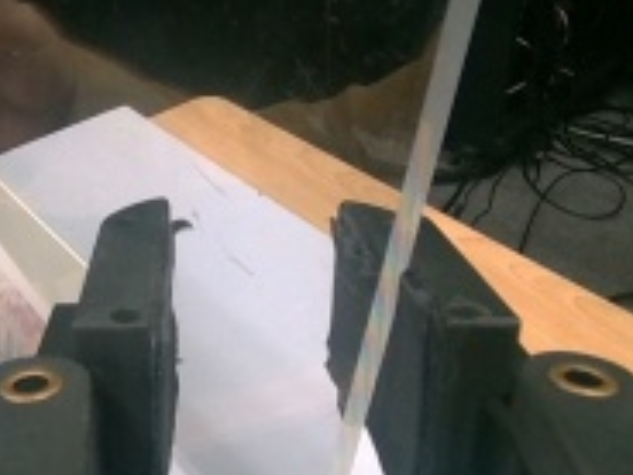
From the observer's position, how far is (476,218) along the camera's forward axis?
1695 millimetres

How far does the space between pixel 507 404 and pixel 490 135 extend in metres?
1.760

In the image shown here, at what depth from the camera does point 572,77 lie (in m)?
1.949

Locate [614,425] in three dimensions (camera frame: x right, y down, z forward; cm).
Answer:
(2.4, 1.5, 6.5)

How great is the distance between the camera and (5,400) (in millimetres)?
62

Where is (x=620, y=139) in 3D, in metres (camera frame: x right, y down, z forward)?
(0.735, -0.244, 1.970)

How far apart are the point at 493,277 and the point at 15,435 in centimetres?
50.1

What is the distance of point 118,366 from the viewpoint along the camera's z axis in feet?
0.234

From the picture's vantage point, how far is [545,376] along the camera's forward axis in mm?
72

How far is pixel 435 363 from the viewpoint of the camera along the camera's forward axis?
0.075 m

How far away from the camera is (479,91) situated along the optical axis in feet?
5.723

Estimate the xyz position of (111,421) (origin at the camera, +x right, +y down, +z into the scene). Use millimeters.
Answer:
(-20, 18, 72)

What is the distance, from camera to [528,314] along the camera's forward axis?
1.677 ft

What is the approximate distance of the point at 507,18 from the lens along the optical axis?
1.644m
